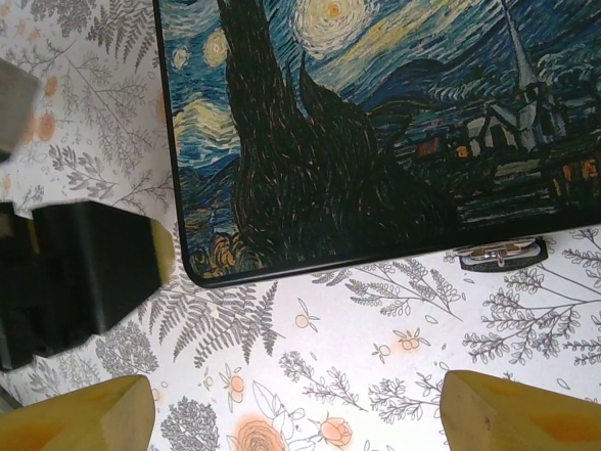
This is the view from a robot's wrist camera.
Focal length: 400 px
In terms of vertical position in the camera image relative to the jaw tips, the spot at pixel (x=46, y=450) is further down.
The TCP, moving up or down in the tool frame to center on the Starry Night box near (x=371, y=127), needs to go 49 millimetres up.
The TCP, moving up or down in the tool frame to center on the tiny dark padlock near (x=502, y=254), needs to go 10 millimetres up.
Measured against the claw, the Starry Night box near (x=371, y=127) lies right.
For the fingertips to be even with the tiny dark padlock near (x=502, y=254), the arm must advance 51 millimetres.
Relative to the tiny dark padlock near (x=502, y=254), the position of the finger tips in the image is lower.
